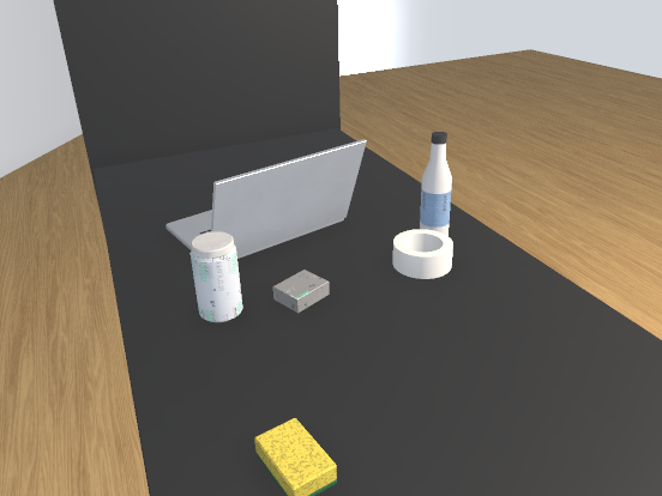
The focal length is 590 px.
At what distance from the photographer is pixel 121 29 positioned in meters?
1.592

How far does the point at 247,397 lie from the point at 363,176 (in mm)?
865

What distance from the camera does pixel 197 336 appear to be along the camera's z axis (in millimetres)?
1000

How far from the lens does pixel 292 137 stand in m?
1.922

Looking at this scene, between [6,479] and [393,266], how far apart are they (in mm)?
1267

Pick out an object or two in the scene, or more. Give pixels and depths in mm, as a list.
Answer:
- bottle (437, 187): 1199 mm
- laptop (278, 200): 1180 mm
- jar (216, 277): 982 mm

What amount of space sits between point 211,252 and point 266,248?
1.009 feet

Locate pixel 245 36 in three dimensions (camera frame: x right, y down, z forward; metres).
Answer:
(-0.255, -0.631, 1.736)

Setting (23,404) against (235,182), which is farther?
(23,404)

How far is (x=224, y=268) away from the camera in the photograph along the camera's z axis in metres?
0.981

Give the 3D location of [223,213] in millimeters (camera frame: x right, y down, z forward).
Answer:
(-202, -64, 1107)

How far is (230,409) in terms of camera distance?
85.0 centimetres

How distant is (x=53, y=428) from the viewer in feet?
5.866

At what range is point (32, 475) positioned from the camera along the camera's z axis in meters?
1.637

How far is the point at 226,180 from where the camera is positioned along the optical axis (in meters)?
1.054

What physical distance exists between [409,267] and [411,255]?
2.7 centimetres

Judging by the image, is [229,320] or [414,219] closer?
[229,320]

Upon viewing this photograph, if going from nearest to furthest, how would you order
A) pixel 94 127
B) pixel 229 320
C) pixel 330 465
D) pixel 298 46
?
pixel 330 465, pixel 229 320, pixel 94 127, pixel 298 46
